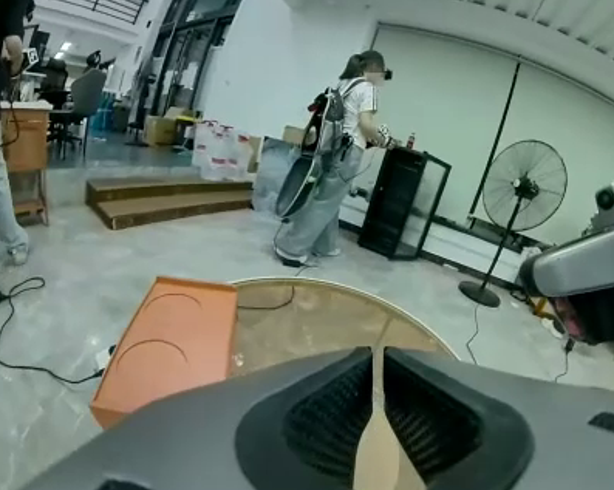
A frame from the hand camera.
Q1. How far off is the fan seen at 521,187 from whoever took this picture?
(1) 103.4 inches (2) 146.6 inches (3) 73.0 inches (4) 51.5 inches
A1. 4

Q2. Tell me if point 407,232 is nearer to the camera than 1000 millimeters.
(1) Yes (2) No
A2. 2

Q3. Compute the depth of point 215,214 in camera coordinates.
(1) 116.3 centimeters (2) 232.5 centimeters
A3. 2

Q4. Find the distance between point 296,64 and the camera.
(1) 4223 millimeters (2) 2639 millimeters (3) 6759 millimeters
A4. 2

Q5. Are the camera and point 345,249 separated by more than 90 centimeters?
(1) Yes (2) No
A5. 1

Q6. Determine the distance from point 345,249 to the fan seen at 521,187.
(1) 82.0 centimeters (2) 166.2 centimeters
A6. 2

